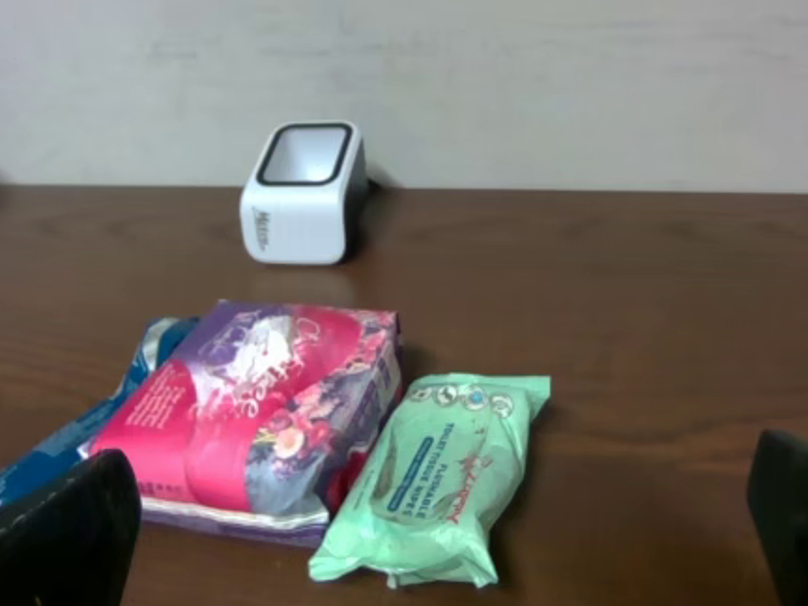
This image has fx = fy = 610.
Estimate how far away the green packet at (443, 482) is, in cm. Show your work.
Physical size ≈ 6.6 cm
Edges: (368, 461), (508, 501)
Size in the image = √((508 − 368)² + (501 − 461)²) = 146 px
Depth = focal length × physical size ÷ size in the image = 610 × 6.6 ÷ 146 = 27.6 cm
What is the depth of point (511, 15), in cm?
52.1
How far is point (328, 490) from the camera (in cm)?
26.1
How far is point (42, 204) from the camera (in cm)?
66.0
